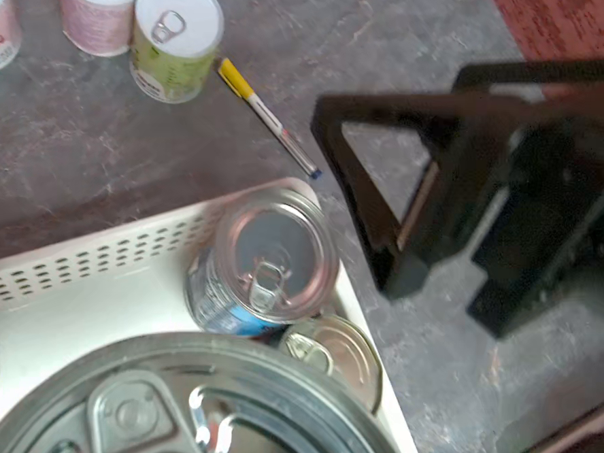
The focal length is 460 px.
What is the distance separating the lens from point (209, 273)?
0.985 ft

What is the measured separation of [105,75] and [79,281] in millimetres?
192

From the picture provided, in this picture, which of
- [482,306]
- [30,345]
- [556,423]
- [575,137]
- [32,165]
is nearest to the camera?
[575,137]

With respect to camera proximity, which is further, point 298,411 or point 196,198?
point 196,198

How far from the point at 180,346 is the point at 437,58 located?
22.54 inches

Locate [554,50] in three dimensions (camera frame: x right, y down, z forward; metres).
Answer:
(0.296, -0.197, 0.688)

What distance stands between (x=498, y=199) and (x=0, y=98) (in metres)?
0.392

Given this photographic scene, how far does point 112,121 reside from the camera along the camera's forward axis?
0.403m

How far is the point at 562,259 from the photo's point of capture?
15.2 cm

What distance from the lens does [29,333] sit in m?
0.312

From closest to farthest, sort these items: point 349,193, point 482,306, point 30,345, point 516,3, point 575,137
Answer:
point 575,137, point 482,306, point 349,193, point 30,345, point 516,3

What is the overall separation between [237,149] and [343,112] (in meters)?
0.273

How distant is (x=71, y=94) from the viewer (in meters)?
0.394

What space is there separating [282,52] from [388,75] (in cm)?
12.1

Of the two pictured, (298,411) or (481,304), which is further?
(481,304)

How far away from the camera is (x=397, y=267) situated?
0.163m

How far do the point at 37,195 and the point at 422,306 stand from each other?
368 millimetres

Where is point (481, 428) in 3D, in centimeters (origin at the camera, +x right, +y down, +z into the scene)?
(15.9, 17.8, 46.0)

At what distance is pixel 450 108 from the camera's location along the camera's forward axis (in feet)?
0.490

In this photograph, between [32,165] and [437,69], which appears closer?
[32,165]

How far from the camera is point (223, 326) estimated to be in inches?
12.88

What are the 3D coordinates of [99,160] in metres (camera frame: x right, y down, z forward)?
(-0.180, -0.056, 0.385)

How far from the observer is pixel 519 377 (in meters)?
0.496
